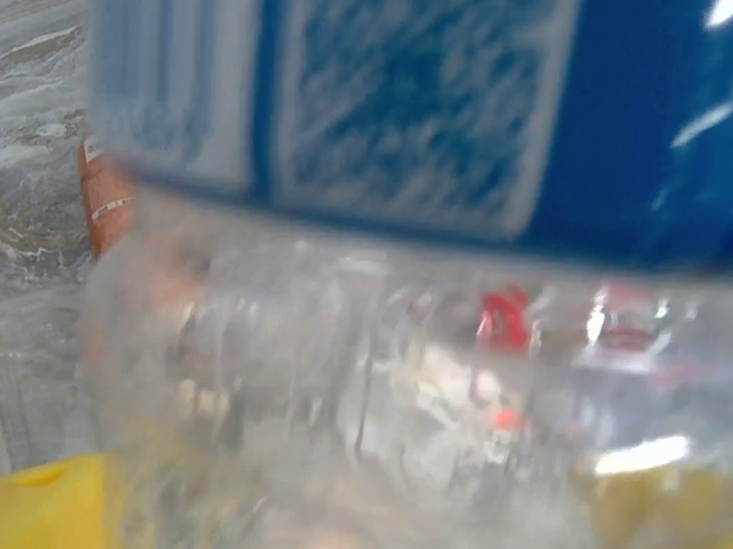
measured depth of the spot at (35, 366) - 27.2 cm
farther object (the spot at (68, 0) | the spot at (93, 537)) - the spot at (68, 0)
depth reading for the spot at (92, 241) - 27.3 cm
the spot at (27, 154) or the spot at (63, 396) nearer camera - the spot at (63, 396)
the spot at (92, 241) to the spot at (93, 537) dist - 22.2 cm
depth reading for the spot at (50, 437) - 25.6 cm
